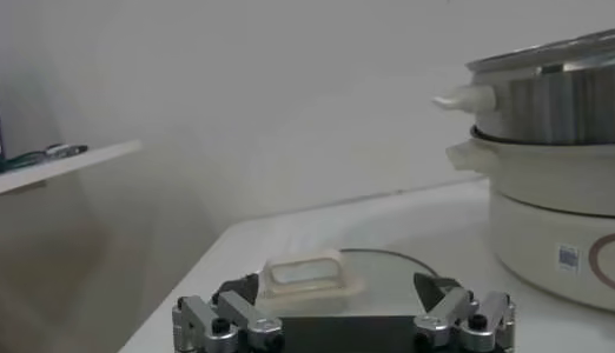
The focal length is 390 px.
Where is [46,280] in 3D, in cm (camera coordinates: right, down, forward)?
(-61.2, 24.5, 90.7)

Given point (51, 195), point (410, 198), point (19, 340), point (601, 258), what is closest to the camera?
point (601, 258)

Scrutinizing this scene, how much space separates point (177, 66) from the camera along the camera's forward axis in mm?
748

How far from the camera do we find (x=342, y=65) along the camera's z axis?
70.7 cm

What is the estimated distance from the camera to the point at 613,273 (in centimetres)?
28.6

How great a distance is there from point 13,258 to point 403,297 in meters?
0.936

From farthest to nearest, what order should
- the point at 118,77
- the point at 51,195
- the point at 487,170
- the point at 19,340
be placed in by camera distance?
the point at 19,340
the point at 51,195
the point at 118,77
the point at 487,170

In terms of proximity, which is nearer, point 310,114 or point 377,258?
point 377,258

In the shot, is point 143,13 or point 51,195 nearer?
point 143,13

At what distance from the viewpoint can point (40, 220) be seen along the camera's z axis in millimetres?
869

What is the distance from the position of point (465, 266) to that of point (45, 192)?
2.837 ft

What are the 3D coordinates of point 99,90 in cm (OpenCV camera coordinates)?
(-41.3, -17.1, 78.0)

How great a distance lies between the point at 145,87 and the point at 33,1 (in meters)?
0.263

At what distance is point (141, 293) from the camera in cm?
88.0

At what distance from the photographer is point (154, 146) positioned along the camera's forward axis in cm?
79.2

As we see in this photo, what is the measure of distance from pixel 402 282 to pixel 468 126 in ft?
1.296

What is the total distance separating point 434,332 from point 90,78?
832 mm

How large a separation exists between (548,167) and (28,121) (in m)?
0.933

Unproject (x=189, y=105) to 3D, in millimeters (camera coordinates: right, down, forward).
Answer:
(-230, -138, 763)

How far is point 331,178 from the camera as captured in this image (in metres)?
0.759

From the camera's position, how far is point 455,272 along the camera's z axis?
0.425m

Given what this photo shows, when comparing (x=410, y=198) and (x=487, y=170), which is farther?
(x=410, y=198)

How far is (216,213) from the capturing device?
809 mm
